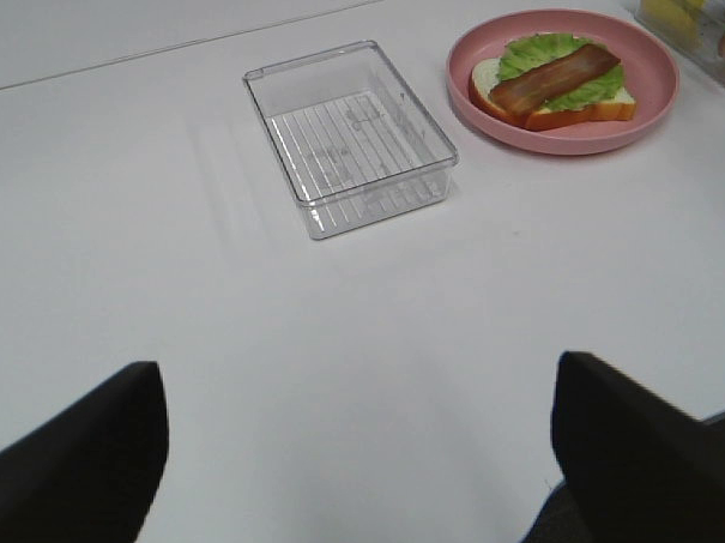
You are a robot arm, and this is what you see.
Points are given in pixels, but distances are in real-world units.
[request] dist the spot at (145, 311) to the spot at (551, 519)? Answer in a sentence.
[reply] The spot at (145, 311) and the spot at (551, 519) sit about 30.5 cm from each other.
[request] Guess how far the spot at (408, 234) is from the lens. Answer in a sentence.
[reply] The camera is separated from the spot at (408, 234) by 47.5 cm.
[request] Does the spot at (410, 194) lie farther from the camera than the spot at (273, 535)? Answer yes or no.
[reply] yes
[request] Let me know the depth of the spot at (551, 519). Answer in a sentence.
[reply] The distance between the lens and the spot at (551, 519) is 34.2 cm.
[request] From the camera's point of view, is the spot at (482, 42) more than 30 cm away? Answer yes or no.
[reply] yes
